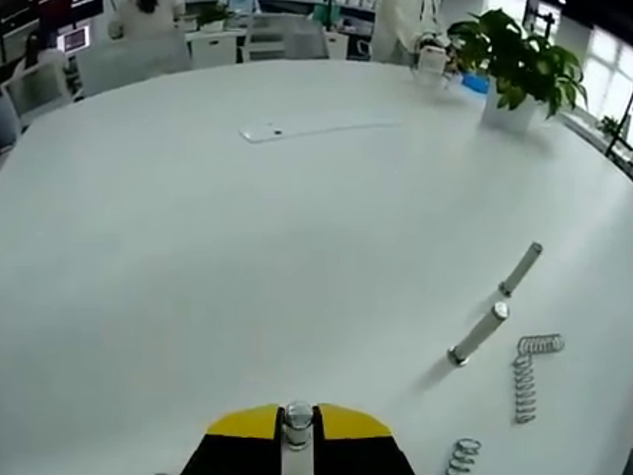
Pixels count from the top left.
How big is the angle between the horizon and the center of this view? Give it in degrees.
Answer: 42°
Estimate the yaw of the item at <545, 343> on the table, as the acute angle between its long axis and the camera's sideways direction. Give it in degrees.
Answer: 2°
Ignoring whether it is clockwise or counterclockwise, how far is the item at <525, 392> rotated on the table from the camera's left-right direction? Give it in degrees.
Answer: 78°
